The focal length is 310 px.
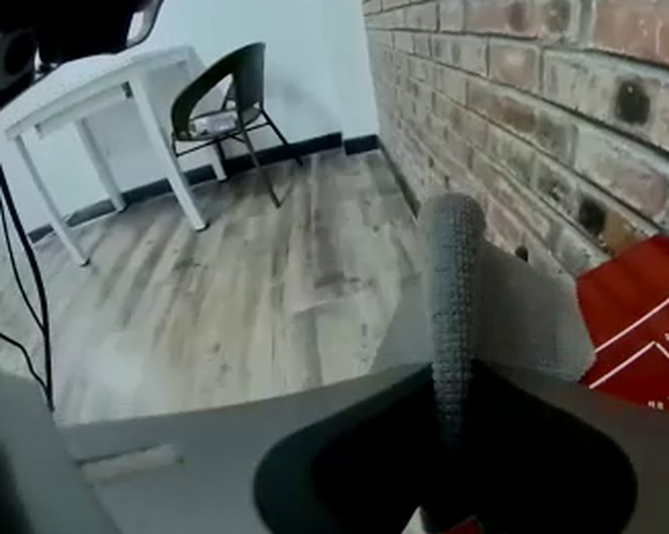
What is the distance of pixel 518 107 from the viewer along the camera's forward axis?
274 mm

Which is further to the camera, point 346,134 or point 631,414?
point 346,134

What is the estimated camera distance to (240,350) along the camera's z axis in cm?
91.8

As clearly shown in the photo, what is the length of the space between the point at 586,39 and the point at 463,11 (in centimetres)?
25.9

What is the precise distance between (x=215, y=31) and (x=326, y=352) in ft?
5.317

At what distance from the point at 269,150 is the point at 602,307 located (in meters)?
1.907

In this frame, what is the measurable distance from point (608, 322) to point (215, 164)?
1.993 metres

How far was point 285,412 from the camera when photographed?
8.0 cm

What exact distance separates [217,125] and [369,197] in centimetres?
73.5

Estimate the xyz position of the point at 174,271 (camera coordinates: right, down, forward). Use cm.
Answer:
(-65.0, 2.9, 131.9)

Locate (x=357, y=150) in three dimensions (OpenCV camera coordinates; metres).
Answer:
(0.101, -0.649, 1.692)

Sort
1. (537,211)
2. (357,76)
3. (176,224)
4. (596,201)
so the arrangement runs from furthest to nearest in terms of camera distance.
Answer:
(176,224) → (357,76) → (537,211) → (596,201)

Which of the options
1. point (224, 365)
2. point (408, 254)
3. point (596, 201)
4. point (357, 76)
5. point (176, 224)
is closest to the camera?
point (596, 201)

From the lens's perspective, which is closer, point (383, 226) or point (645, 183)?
point (645, 183)

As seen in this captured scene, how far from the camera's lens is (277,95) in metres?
1.597

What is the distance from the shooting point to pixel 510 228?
15.48 inches

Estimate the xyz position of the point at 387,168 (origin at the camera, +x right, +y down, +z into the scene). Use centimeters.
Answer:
(24.3, -48.0, 146.9)

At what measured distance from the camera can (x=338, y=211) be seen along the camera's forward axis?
1.287m

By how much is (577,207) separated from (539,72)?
0.145 metres

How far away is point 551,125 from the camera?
22.8cm

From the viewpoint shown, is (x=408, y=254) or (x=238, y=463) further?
(x=408, y=254)

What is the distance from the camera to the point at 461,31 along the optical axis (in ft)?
1.139

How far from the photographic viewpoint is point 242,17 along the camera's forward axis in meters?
1.334
